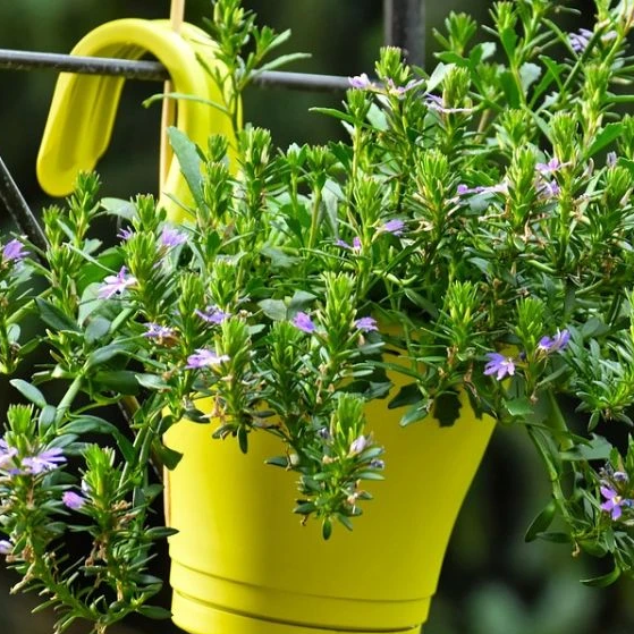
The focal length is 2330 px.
Quick one: is the yellow handle under 4.9 cm wide?
Answer: No.
How far does the camera sit from the metal rod at pixel (x=120, y=67)? Tell me briefly.
Answer: The metal rod at pixel (x=120, y=67) sits about 102.0 cm away.
Guess how far the yellow handle is from the lens. Tell me briefly.
Answer: About 106.7 cm.
